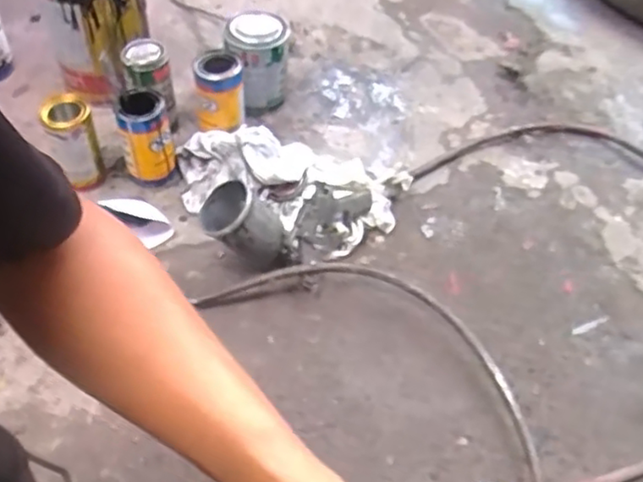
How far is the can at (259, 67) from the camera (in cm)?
105.9
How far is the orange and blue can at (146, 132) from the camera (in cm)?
95.0
